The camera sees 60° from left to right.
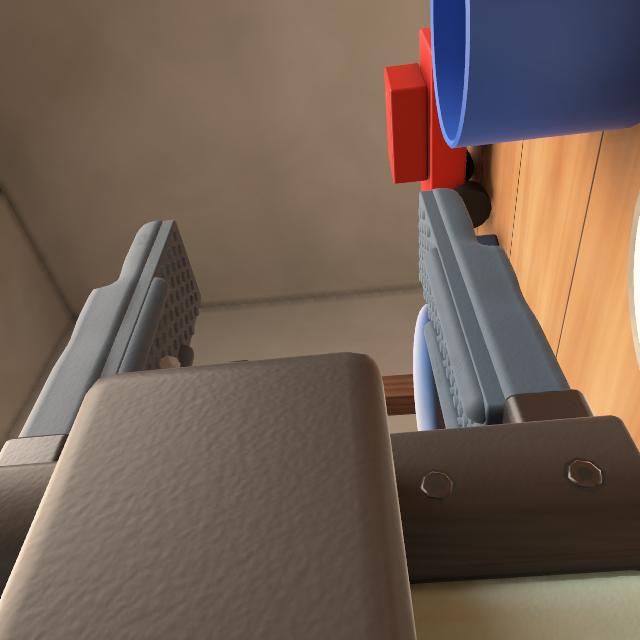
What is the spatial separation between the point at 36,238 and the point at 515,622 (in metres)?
2.81

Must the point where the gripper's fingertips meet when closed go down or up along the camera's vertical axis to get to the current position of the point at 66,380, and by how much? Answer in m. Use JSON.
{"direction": "down", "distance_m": 0.032}

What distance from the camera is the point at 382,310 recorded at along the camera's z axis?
100.47 inches

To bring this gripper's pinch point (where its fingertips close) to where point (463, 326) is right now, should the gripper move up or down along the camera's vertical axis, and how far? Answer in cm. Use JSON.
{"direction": "down", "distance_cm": 2.2}

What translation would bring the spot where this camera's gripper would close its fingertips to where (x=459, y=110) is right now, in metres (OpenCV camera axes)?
(0.061, -0.064, 0.065)

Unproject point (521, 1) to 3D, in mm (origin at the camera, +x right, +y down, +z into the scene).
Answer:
(55, -88, 151)

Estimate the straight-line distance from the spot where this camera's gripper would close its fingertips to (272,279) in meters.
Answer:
2.49

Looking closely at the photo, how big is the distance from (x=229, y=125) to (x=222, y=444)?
7.405 ft

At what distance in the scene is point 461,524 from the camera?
2.51 inches

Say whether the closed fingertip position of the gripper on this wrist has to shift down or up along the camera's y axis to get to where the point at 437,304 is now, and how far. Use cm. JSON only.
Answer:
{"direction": "down", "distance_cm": 1.7}

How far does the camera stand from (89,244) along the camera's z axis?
251.8 centimetres

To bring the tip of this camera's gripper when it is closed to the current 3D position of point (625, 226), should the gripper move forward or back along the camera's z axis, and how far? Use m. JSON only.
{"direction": "forward", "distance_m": 0.044}

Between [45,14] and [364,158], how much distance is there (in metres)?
1.24

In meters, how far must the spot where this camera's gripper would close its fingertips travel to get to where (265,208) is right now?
2.28

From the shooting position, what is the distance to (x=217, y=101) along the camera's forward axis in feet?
6.84

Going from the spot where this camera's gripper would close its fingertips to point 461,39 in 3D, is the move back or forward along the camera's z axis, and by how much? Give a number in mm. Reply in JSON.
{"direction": "forward", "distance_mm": 67}

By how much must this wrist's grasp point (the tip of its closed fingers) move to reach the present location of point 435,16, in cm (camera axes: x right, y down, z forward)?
(5.1, -10.1, 6.4)

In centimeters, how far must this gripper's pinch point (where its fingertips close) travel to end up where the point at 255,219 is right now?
231.3

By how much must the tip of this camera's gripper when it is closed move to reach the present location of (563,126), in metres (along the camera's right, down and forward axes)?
(0.086, -0.044, 0.025)

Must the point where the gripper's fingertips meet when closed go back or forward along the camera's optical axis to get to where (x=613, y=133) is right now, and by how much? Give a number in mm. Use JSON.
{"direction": "forward", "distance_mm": 47}
